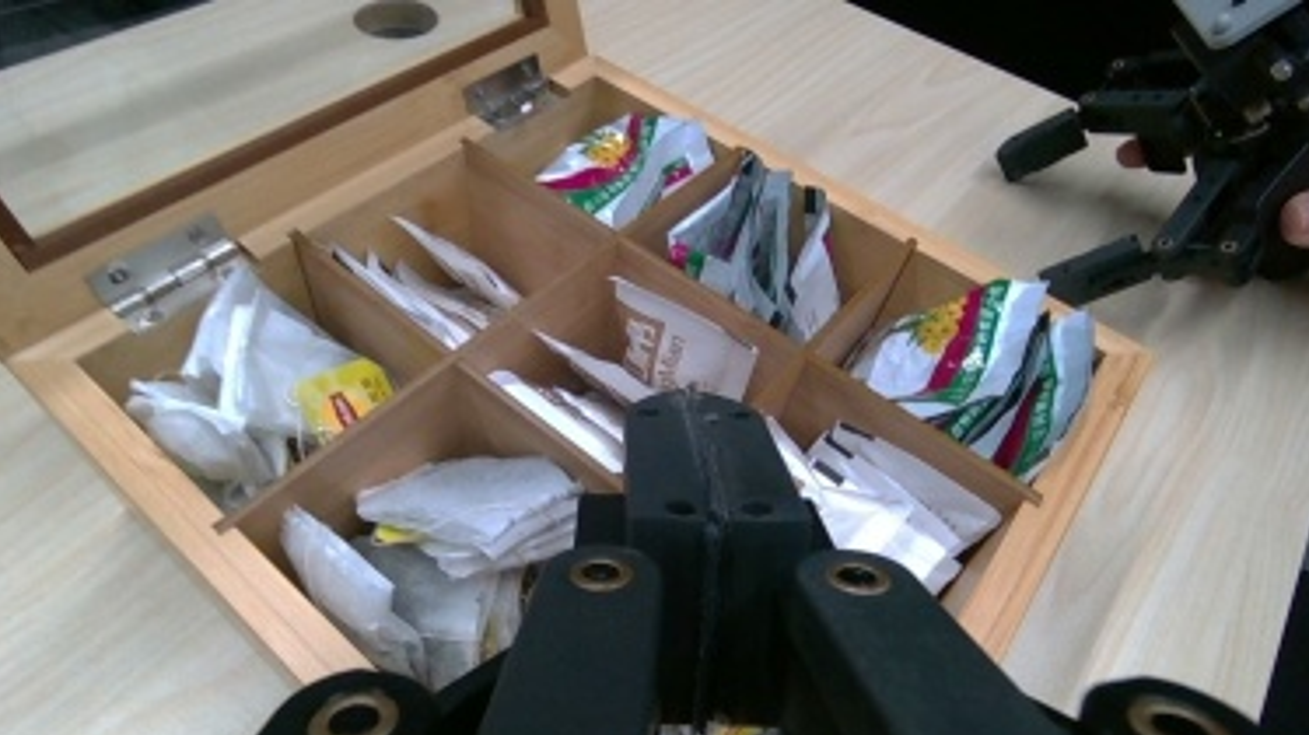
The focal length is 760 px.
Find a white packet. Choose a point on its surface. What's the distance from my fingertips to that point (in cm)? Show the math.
Where the fingertips would meet: at (687, 470), depth ≈ 11.4 cm
White packet: at (348, 586), depth ≈ 16.6 cm
Forward = object depth − fingertip depth = 16.6 − 11.4 = 5.2 cm
Right of the fingertips ≈ -7.0 cm
Down from the fingertips ≈ 2.9 cm
Distance = √(forward² + right² + down²) = √(5.2² + (-7.0)² + 2.9²) = 9.2 cm
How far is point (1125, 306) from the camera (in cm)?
35.9
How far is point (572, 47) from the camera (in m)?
0.299
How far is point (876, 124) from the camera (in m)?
0.430
